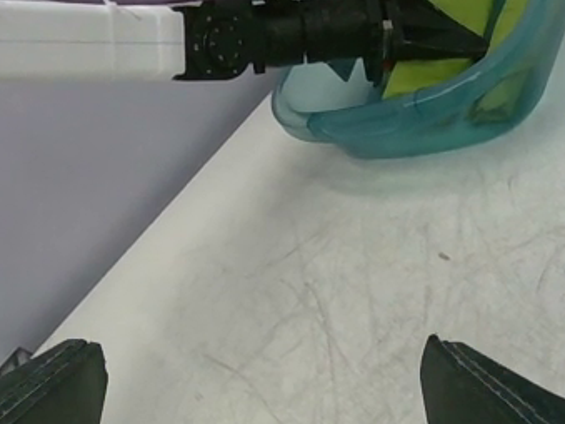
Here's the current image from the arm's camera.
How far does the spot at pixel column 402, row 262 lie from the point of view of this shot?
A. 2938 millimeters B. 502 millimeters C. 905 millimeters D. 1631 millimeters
B
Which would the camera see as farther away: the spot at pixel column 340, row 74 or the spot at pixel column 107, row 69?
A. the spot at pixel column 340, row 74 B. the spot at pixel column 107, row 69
A
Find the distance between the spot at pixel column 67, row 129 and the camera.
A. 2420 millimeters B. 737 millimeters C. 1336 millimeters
B
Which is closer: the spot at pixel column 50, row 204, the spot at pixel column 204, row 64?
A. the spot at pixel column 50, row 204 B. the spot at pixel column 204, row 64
B
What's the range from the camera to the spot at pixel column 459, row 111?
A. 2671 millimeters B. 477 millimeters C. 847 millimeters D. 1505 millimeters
B
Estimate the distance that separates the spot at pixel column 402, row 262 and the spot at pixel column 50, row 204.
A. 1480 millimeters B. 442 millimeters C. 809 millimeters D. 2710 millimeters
B
